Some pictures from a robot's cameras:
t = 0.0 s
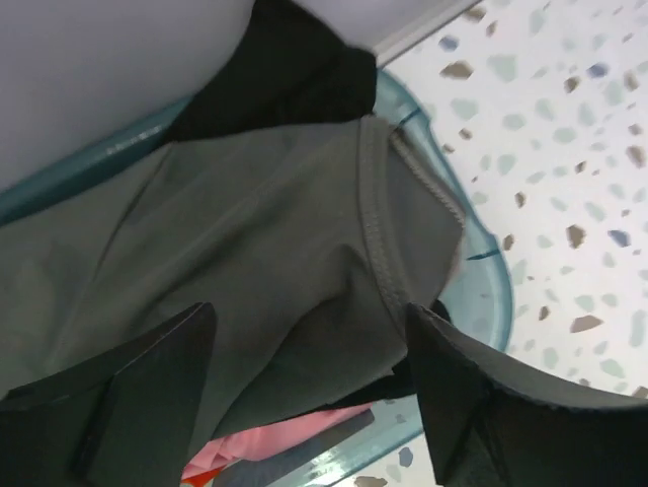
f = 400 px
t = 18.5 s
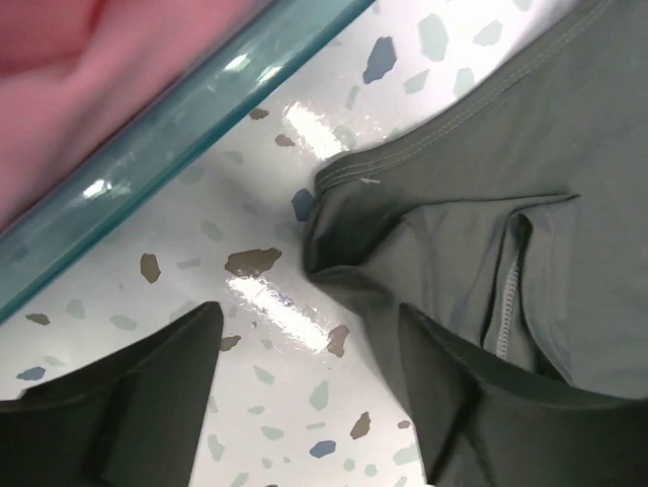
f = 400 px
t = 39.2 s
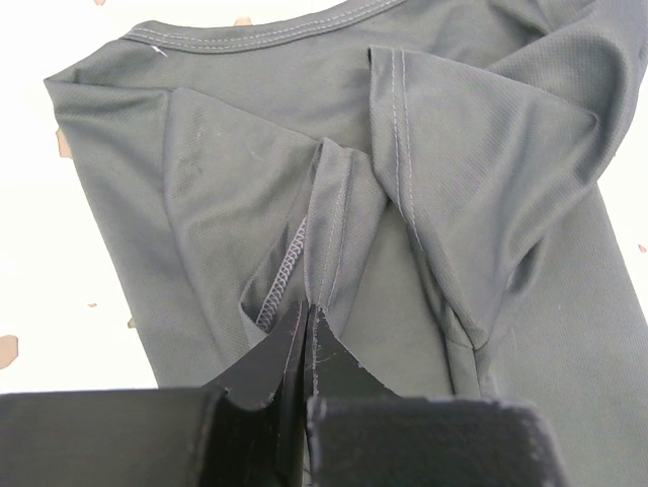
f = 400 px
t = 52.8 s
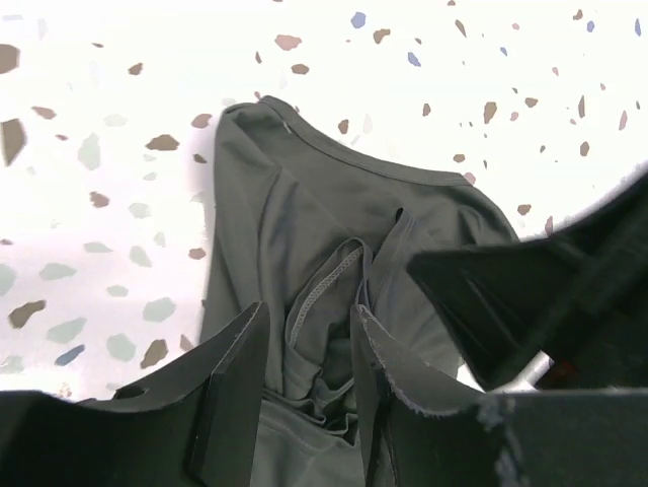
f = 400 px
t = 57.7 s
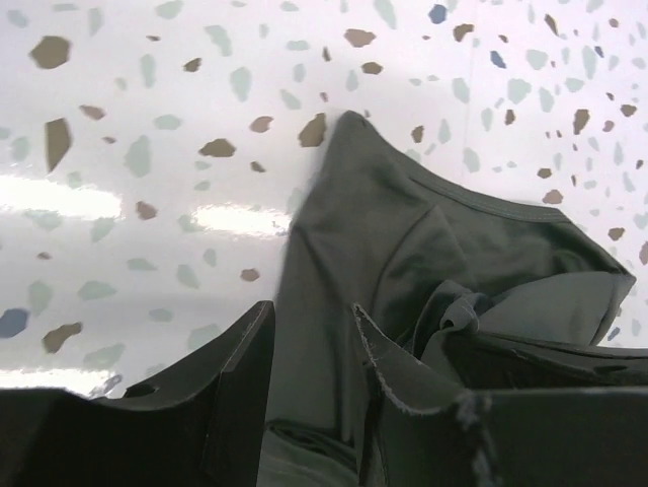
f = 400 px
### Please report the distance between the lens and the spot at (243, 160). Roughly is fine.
About 23 centimeters.

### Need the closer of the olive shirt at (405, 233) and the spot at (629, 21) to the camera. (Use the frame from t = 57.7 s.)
The olive shirt at (405, 233).

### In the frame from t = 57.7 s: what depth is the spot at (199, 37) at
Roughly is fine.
About 22 centimeters.

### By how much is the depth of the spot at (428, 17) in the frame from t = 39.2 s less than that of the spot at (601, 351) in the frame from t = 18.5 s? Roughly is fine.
6 centimeters.

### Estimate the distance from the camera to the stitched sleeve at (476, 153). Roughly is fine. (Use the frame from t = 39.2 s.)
About 18 centimeters.

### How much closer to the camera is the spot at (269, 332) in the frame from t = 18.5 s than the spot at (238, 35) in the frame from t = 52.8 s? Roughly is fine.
7 centimeters.

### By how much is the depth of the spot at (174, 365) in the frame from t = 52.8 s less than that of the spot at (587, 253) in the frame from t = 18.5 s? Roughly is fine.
15 centimeters.

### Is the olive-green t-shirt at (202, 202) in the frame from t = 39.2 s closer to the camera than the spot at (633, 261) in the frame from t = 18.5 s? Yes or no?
Yes.

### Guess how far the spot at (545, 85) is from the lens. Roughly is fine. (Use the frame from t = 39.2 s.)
About 19 centimeters.

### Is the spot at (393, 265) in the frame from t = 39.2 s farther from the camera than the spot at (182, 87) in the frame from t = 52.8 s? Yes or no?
No.

